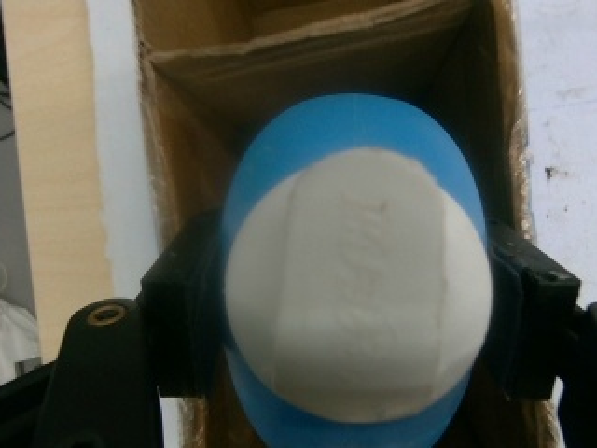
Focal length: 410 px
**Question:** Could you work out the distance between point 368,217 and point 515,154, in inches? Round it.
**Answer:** Around 2 in.

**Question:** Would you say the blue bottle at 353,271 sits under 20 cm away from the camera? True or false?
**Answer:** True.

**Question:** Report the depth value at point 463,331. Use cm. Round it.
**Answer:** The camera is 7 cm from point 463,331.

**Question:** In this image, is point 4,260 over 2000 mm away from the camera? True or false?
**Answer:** False.

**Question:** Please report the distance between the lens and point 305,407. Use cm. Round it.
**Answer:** I'd say 7 cm.

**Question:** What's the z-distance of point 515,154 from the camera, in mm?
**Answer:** It's 99 mm away.

